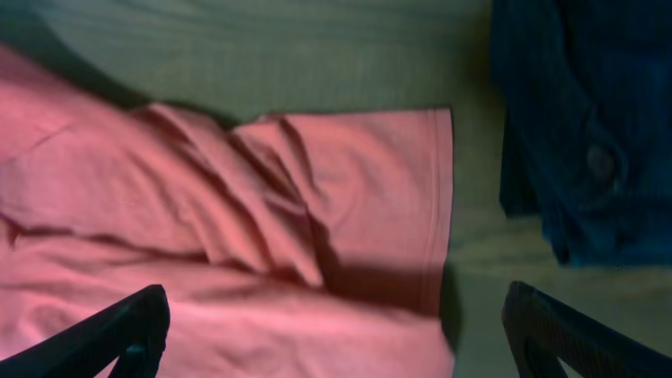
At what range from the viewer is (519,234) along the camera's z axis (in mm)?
279

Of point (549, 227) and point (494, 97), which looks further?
point (494, 97)

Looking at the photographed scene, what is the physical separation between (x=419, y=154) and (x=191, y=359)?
0.273 m

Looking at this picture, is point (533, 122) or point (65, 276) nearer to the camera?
point (533, 122)

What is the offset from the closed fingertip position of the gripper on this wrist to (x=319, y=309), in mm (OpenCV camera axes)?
(-10, 61, 172)

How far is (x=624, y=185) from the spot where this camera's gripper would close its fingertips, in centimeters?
16.3

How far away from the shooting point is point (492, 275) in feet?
0.922

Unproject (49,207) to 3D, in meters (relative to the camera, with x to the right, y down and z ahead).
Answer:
(-0.294, 0.021, 0.350)

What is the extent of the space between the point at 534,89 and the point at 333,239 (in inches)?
7.43

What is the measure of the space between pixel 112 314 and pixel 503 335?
0.292m

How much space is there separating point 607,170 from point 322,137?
206 mm

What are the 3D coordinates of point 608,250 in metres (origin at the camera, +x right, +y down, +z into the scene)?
(0.167, 0.038, 0.205)

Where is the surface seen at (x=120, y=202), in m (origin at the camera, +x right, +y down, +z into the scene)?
(-0.212, 0.015, 0.337)

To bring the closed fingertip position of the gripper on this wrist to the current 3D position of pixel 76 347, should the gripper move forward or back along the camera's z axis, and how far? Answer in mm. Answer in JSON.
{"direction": "back", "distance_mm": 32}

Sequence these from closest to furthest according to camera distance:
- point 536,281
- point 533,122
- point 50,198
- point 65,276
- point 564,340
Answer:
point 564,340 < point 533,122 < point 536,281 < point 65,276 < point 50,198

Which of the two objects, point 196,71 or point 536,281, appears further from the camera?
point 196,71

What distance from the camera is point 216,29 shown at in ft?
1.090

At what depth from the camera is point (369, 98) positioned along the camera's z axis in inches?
12.01

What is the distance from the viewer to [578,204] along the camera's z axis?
7.72 inches

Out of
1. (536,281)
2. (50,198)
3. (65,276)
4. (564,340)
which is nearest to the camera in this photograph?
(564,340)

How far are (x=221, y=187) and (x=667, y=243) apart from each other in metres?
0.304

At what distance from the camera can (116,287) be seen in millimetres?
317

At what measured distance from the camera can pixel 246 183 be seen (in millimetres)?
282

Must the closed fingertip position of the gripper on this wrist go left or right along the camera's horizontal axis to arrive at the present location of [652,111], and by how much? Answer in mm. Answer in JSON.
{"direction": "right", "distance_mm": 151}

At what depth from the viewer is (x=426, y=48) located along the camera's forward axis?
0.299 metres

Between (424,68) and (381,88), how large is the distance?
4.1 cm

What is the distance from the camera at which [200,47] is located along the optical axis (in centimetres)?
33.4
